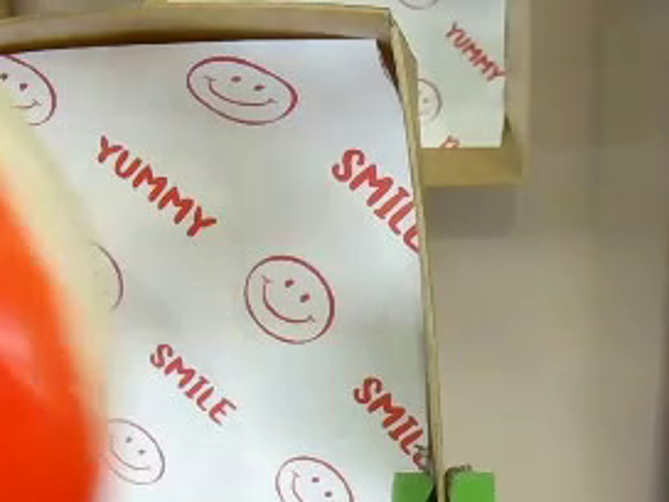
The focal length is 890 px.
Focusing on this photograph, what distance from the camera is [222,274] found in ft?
0.51

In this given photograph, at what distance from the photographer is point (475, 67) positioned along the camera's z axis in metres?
0.31

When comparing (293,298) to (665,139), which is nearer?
(293,298)

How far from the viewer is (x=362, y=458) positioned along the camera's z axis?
16.5 centimetres

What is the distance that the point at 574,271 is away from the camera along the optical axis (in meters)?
0.34

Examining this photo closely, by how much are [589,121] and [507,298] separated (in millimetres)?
82

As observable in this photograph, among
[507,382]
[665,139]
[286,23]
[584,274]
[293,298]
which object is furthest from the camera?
[507,382]

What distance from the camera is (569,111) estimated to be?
1.035 ft

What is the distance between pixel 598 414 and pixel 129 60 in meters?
0.29

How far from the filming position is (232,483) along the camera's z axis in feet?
0.58

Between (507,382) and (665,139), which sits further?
(507,382)

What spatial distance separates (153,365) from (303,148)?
0.182 feet

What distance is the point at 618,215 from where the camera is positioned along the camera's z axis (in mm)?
328

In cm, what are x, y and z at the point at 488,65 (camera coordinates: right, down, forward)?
(5.4, -6.7, 31.3)

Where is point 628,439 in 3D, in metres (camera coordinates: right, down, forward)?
(0.129, 0.083, 0.372)

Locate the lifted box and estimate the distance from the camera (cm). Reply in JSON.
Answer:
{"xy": [279, 168], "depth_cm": 14.5}

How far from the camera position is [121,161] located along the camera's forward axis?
0.15m

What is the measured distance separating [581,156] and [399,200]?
0.20 metres
